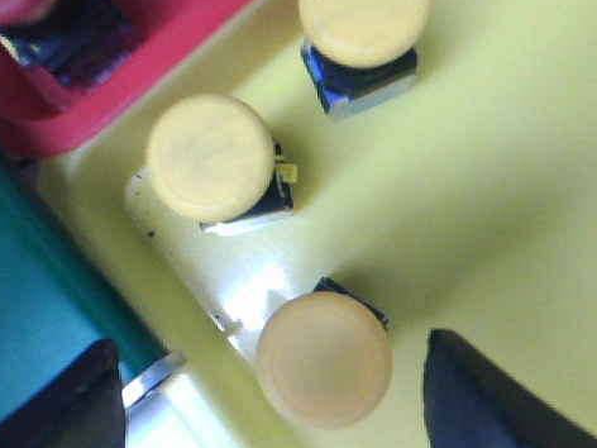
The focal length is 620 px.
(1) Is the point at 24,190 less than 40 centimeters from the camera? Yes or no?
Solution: Yes.
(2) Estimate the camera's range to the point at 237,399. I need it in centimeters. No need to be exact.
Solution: Roughly 23 centimeters.
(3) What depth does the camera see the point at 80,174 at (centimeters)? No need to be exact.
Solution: Roughly 24 centimeters.
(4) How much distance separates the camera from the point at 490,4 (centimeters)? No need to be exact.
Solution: Roughly 26 centimeters.
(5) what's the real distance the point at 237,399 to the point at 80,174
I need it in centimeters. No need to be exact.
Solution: Roughly 10 centimeters.
